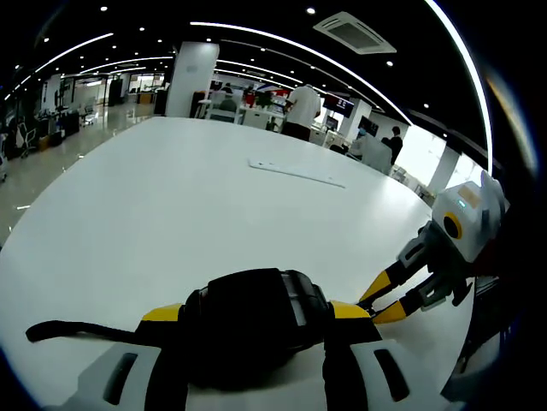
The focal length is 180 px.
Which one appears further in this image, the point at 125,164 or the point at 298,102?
the point at 298,102

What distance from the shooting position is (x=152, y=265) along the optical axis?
15.1 centimetres

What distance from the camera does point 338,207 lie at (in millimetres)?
377

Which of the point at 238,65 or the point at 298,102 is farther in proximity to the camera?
the point at 238,65

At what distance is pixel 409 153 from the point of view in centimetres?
416.2

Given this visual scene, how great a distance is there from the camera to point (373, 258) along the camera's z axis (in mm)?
264

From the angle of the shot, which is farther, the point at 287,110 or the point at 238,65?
the point at 238,65

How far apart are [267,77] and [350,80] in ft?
9.962

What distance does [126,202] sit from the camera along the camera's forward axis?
20.3cm

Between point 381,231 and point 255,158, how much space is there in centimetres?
36.8

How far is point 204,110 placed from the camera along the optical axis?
9.620 ft

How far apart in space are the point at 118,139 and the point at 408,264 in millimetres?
712

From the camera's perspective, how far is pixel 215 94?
251.7 cm

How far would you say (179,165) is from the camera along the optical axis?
1.077ft

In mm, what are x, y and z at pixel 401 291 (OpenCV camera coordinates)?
(221, 118, 213)

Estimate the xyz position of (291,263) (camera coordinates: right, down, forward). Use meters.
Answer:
(0.032, 0.054, 0.210)

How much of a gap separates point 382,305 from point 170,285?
254mm

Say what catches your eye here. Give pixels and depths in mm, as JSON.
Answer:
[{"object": "tape measure", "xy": [257, 321], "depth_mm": 62}]
